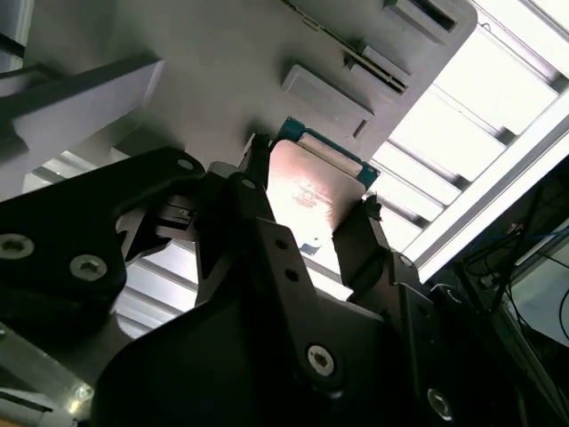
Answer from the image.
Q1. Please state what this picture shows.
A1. A black robotic gripper holds a flat, metallic, chip-like component with a green edge near a grey fixture plate.

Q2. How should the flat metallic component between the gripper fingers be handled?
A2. Gently, by its edges.

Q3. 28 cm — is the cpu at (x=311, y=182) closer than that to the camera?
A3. Yes.

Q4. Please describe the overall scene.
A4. A black mechanical gripper with visible screws extends into view and holds a flat, shiny component with a green edge. Behind it are a grey plate with raised and recessed features and a brightly lit surface with parallel slots. Dark cables are visible at the right side.

